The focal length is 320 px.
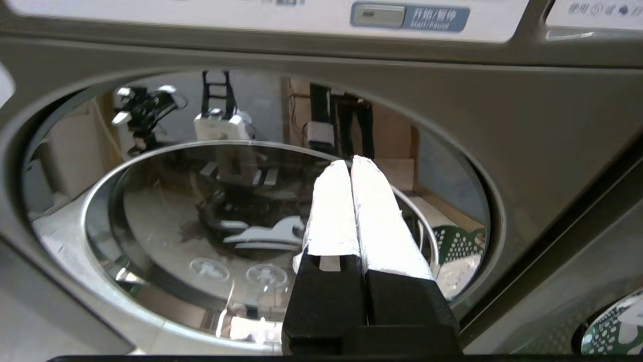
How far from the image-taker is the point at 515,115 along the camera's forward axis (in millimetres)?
229

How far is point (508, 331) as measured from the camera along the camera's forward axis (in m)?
0.479

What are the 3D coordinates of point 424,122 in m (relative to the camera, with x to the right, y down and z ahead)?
(0.070, -0.042, 0.231)

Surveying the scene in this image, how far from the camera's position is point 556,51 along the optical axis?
8.15 inches

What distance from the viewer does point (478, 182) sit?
0.912 ft

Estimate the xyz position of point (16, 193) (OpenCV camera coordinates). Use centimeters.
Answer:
(-29.5, 1.0, 31.3)

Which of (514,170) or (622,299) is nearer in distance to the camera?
(514,170)

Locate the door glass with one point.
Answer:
(201, 225)

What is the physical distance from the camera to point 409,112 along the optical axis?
226 mm

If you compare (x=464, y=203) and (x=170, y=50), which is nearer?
(x=170, y=50)

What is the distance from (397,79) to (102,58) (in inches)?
7.29

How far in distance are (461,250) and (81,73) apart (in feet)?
1.183

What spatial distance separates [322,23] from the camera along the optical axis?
0.187 m

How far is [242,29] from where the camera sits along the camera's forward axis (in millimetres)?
189

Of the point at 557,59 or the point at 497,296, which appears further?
the point at 497,296

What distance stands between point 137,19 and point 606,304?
0.550 metres

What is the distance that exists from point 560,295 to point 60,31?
21.01 inches

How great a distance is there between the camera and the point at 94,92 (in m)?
0.233
